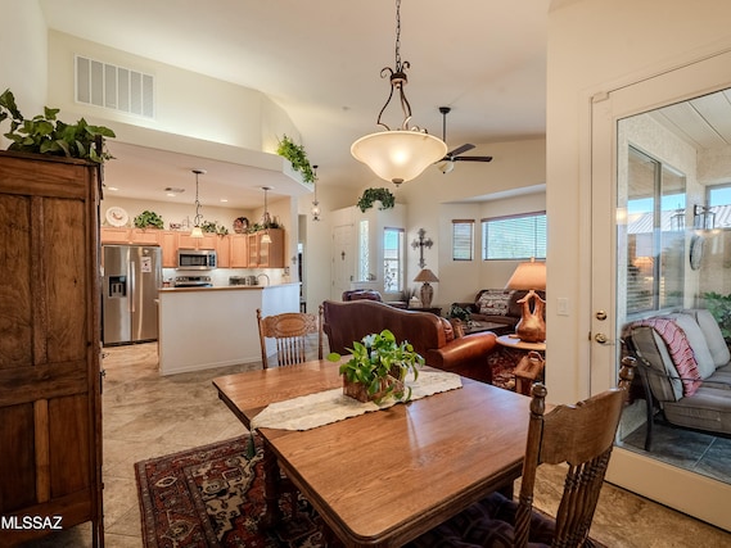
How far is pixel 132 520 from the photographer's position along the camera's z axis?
6.15ft

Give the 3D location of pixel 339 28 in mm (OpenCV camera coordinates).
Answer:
(-211, -2011, 2942)

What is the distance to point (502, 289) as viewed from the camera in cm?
675

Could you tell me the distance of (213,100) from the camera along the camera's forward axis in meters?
4.17

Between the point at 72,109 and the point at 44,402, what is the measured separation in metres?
3.13

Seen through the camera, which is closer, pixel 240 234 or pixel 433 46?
pixel 433 46

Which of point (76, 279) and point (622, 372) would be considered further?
point (76, 279)

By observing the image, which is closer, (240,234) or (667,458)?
(667,458)

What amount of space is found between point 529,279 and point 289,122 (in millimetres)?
4137

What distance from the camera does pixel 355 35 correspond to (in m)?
3.02

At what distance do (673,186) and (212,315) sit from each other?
473cm

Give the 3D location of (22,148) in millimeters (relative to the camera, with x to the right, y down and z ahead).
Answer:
(-1499, -549, 1549)

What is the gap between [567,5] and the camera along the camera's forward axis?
2.36 meters

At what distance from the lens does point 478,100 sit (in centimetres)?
437

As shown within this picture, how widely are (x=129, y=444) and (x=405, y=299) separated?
596 cm

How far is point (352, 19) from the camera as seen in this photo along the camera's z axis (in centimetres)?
281

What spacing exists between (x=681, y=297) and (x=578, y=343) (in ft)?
1.94

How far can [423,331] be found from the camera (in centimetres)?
336

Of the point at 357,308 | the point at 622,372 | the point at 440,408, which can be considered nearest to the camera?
the point at 622,372

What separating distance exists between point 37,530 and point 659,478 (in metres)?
3.11

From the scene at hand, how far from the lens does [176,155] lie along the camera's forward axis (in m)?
3.81

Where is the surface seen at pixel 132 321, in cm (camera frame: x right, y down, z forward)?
(-390, 80, 597)

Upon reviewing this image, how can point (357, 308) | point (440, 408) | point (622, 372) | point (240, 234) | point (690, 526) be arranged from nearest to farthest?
point (622, 372) < point (440, 408) < point (690, 526) < point (357, 308) < point (240, 234)
